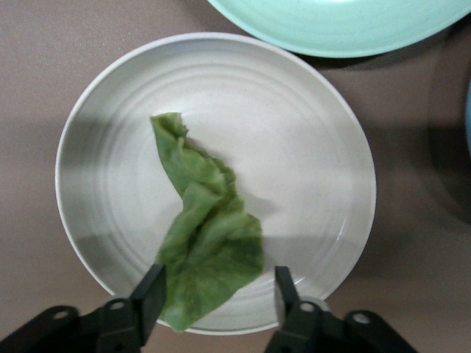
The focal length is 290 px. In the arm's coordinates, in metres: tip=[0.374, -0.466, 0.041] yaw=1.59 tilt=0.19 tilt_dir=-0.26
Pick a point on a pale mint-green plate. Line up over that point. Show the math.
Pale mint-green plate: at (327, 29)
Spot straight below the gripper: (224, 264)
Error right in the picture ≈ 0.060 m
Error up in the picture ≈ 0.139 m
Picture right, in the arm's axes = (cos(yaw), sin(yaw)) = (cos(1.59), sin(1.59)) = (-0.019, 1.000)
Picture up, in the arm's axes = (-sin(yaw), cos(yaw)) = (-1.000, -0.019)
Move = error right × picture right + error up × picture up = 0.060 × (-0.019, 1.000) + 0.139 × (-1.000, -0.019) = (-0.140, 0.057) m
Target = tip + move = (0.374, -0.466) + (-0.140, 0.057) = (0.234, -0.409) m
Length of the move = √((-0.140)² + 0.057²) = 0.151 m
Lined up to begin with (within 0.02 m)? 0.151 ≥ 0.02, so no
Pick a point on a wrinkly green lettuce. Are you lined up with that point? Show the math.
Wrinkly green lettuce: at (210, 251)
Spot straight below the gripper: (224, 264)
Error right in the picture ≈ -0.009 m
Error up in the picture ≈ 0.010 m
Picture right, in the arm's axes = (cos(yaw), sin(yaw)) = (cos(1.59), sin(1.59)) = (-0.019, 1.000)
Picture up, in the arm's axes = (-sin(yaw), cos(yaw)) = (-1.000, -0.019)
Move = error right × picture right + error up × picture up = -0.009 × (-0.019, 1.000) + 0.010 × (-1.000, -0.019) = (-0.010, -0.009) m
Target = tip + move = (0.374, -0.466) + (-0.010, -0.009) = (0.364, -0.475) m
Length of the move = √((-0.010)² + (-0.009)²) = 0.013 m
Lined up (within 0.02 m)? 0.013 < 0.02, so yes
